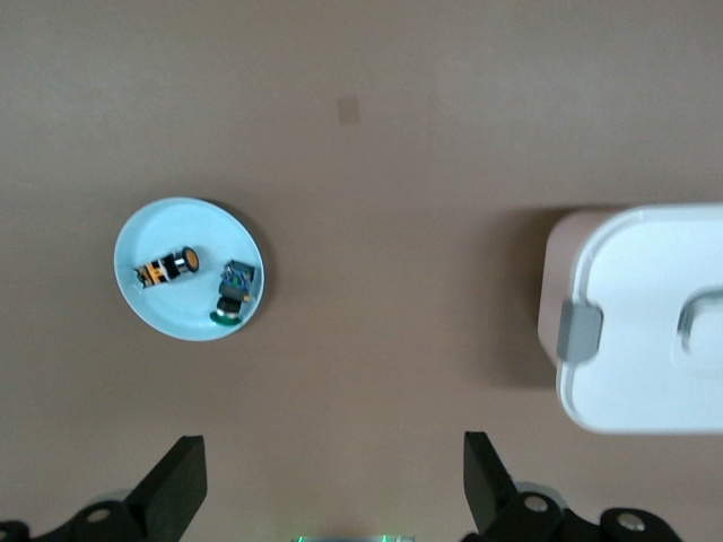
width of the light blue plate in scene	0.186 m
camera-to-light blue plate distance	0.577 m
